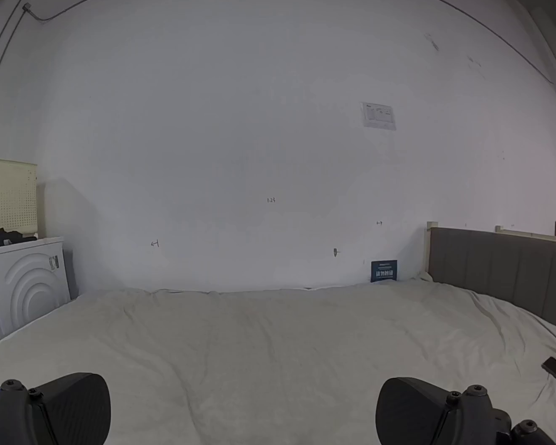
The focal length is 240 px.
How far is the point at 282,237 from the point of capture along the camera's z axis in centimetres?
124.2

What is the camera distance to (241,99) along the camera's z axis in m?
1.220

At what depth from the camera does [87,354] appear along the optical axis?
1.446 ft

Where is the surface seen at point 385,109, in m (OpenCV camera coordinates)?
(0.668, -0.709, 1.304)

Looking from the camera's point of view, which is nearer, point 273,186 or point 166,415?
point 166,415

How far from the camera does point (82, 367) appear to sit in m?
0.379

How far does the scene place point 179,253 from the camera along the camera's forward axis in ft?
3.898

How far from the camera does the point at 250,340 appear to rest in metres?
0.626

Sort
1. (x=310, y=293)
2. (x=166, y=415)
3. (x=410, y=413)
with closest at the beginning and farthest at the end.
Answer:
(x=410, y=413) → (x=166, y=415) → (x=310, y=293)

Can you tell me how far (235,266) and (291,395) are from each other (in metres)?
0.871

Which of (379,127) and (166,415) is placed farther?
(379,127)

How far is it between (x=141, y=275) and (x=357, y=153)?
1388 mm

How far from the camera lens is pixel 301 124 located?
125.4 centimetres

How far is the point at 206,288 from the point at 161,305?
333 millimetres

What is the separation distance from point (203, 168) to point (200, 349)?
0.923 meters

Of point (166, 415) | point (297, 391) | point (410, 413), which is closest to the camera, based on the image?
point (410, 413)

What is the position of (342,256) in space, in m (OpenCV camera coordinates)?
(0.354, 0.176, 1.274)

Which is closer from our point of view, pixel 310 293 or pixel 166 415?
pixel 166 415

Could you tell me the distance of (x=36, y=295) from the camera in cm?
72.7

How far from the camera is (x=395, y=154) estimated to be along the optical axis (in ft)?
4.292

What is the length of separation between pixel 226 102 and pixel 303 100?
1.383 feet

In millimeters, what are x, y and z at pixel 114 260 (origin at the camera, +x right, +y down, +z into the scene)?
(-943, 196, 1152)

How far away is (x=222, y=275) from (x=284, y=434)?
0.973 meters
